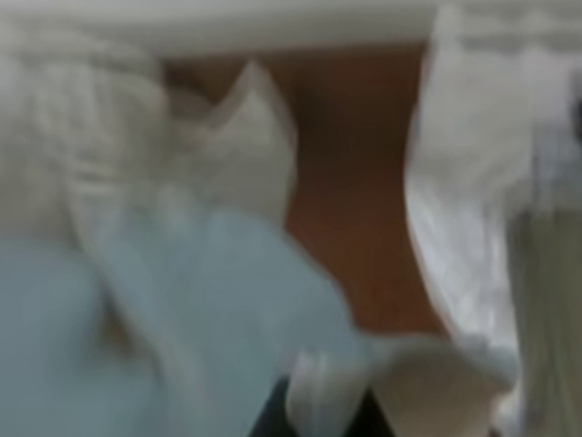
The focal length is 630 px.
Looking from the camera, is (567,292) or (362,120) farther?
(362,120)

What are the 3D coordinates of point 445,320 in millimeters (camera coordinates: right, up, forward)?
(133, -87, 536)

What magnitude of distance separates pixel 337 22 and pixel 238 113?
0.15m

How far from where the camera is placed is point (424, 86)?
60.5cm

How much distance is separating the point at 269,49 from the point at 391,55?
0.411 ft

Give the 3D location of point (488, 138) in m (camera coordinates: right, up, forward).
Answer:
(0.185, 0.075, 0.575)

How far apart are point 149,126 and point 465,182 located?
30.3 centimetres

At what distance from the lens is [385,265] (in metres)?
0.56

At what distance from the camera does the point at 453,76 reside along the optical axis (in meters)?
0.60

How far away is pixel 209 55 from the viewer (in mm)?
646

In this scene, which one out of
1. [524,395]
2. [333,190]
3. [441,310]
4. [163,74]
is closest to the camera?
[524,395]

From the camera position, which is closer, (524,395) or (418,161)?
(524,395)

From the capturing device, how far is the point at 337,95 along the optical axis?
2.032ft

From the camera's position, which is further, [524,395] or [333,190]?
[333,190]

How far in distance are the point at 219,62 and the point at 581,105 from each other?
1.174ft

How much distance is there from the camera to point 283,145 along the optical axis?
59.7 centimetres

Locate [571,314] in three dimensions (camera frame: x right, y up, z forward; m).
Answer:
(0.222, -0.075, 0.487)

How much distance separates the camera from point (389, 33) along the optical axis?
0.64 m

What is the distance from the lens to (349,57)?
635 mm

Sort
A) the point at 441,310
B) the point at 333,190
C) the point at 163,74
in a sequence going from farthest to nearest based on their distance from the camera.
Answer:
the point at 163,74
the point at 333,190
the point at 441,310

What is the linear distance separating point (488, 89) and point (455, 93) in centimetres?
3.2

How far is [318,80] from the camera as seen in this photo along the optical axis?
0.63m

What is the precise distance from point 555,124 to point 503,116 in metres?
0.05
